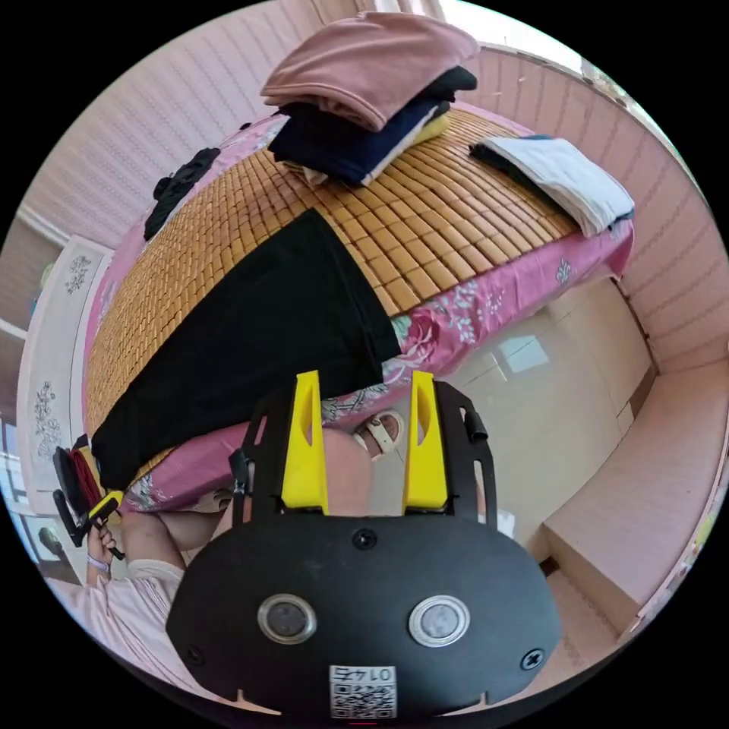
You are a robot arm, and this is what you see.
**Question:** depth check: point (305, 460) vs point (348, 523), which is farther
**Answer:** point (305, 460)

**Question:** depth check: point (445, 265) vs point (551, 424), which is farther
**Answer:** point (551, 424)

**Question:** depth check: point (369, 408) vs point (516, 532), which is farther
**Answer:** point (516, 532)

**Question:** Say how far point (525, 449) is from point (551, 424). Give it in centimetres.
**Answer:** roughly 14.2 cm

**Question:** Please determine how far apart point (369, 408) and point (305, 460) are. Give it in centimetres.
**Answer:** roughly 18.9 cm

